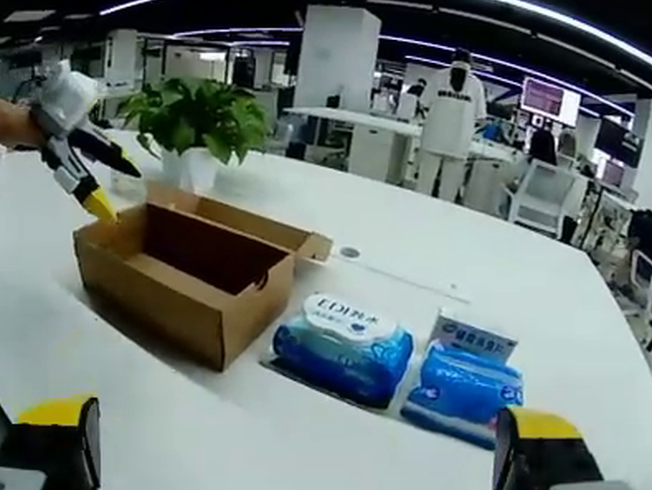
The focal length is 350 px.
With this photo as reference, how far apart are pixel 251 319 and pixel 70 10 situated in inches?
268.19

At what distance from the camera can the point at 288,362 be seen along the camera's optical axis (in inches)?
14.99

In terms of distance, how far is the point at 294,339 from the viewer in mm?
373

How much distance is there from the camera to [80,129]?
343mm

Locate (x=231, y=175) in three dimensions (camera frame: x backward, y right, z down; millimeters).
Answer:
(-1030, -287, -214)

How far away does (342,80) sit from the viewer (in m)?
5.290

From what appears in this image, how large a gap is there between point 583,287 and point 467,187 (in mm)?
2497

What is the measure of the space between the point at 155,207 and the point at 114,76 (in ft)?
21.186

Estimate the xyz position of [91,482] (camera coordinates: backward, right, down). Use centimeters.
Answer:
(-5.8, -5.8, 6.1)

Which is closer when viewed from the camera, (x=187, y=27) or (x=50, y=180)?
(x=50, y=180)

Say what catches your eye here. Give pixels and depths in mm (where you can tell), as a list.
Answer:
- potted plant [190, 122]: 703 mm
- box [188, 289]

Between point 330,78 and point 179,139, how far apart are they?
531.4cm

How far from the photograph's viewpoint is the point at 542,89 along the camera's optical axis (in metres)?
2.639

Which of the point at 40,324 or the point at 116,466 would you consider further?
the point at 40,324

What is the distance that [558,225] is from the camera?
2283 mm

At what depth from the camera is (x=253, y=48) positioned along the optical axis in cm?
531.6

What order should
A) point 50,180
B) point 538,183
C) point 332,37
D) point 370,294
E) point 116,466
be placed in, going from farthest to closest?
point 332,37, point 538,183, point 50,180, point 370,294, point 116,466

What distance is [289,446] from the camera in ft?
0.960
